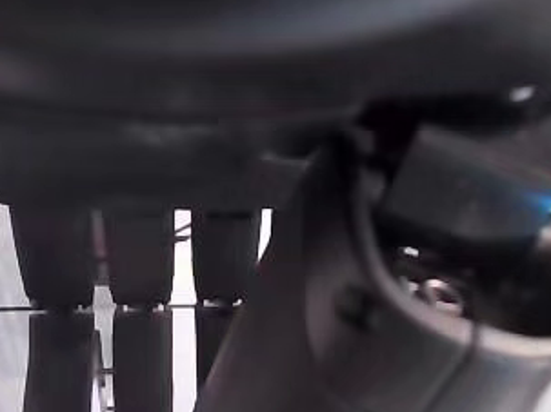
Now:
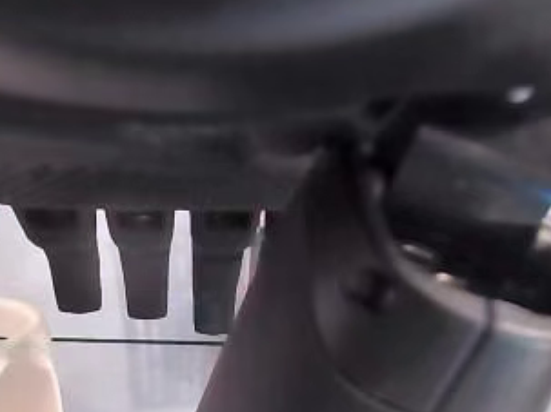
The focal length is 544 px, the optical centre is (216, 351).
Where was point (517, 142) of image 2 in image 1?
on the gripper
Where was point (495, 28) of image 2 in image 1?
on the gripper
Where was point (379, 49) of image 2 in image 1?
on the gripper
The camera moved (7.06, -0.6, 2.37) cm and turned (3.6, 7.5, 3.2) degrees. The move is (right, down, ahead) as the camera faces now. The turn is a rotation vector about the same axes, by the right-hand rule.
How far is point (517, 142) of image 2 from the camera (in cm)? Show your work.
Match in image 1: it moves with the camera, so can't triangulate
Estimated depth ≈ 5.5 cm
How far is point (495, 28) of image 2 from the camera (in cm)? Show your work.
Match in image 1: it moves with the camera, so can't triangulate
Estimated depth ≈ 4.2 cm
